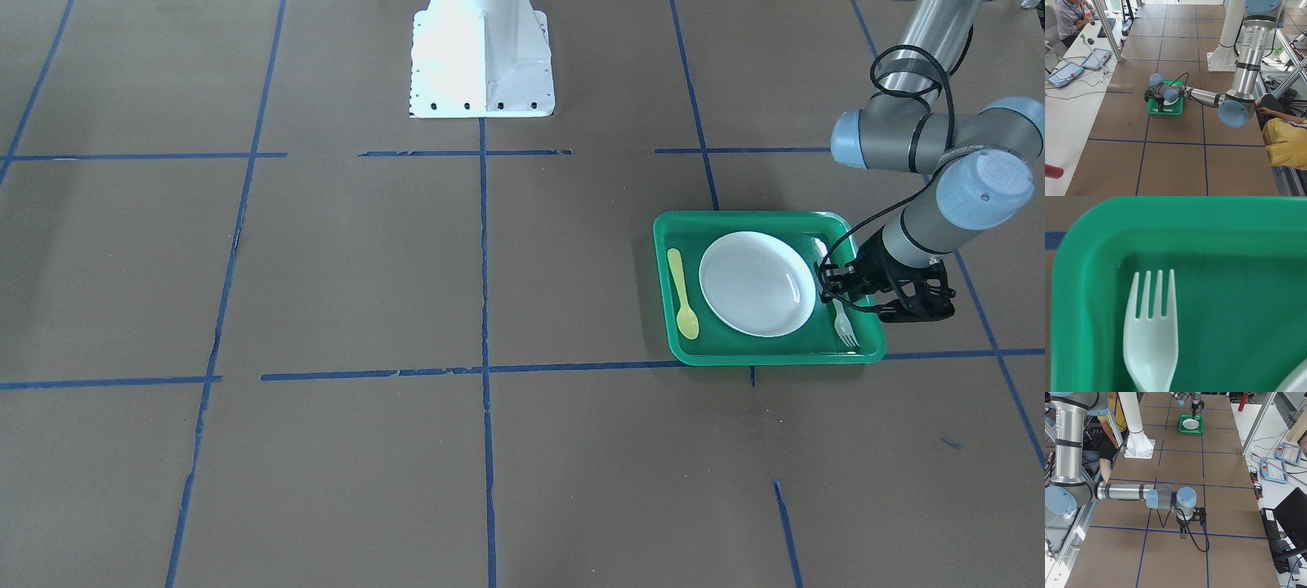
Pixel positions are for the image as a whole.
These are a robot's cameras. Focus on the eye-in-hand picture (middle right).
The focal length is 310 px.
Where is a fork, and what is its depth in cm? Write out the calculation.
Location: (1152, 334)
Endpoints: (1123, 347), (1178, 347)
Size in pixels = 1178 − 1123 = 55 px
Physical size ≈ 2.6 cm
Depth = focal length × physical size / size in pixels = 310 × 2.6 / 55 = 14.7 cm
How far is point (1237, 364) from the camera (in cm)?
16.1
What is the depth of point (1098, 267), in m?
0.151
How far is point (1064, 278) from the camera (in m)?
0.140
